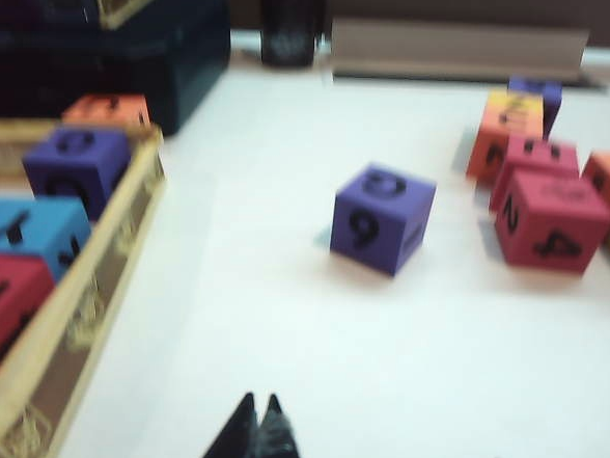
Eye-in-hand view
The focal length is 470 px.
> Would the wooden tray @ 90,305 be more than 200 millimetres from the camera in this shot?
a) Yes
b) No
a) Yes
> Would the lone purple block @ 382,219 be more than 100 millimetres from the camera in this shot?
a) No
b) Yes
b) Yes
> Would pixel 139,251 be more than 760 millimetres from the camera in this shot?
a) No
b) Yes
a) No
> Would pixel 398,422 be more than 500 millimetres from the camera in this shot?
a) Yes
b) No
b) No
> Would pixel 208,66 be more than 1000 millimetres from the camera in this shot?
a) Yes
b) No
b) No
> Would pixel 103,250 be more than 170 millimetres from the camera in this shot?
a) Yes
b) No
a) Yes
